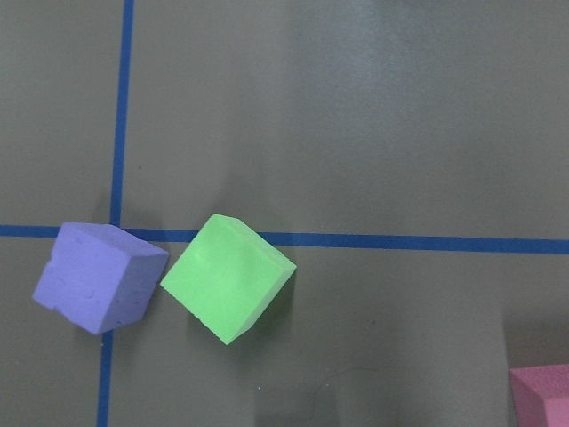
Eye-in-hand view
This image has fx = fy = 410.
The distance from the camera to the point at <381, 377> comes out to 29.8 centimetres.
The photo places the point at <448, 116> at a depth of 30.3 centimetres.
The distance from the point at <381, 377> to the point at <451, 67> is 23.4 centimetres.
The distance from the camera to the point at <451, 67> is 30.5 centimetres.
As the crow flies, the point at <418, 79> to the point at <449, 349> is 19.9 centimetres.
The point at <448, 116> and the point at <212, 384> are 27.2 centimetres apart.
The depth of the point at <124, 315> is 30.8 centimetres.
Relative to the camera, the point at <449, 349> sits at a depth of 29.0 centimetres.
